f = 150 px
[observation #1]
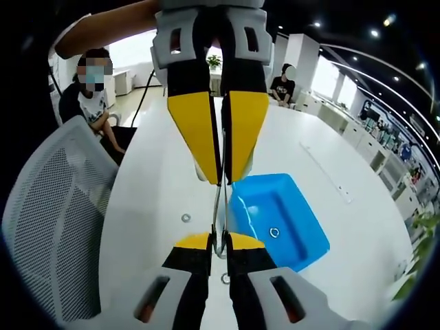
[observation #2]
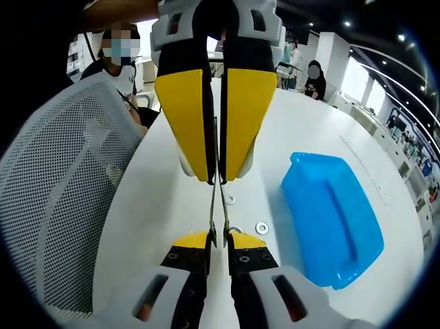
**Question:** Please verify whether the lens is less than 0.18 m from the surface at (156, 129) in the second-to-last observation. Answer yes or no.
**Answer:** no

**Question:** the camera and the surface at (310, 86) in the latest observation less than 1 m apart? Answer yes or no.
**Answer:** no

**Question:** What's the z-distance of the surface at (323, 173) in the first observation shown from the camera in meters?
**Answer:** 0.378 m

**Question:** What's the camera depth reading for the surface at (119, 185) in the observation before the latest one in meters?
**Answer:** 0.239 m

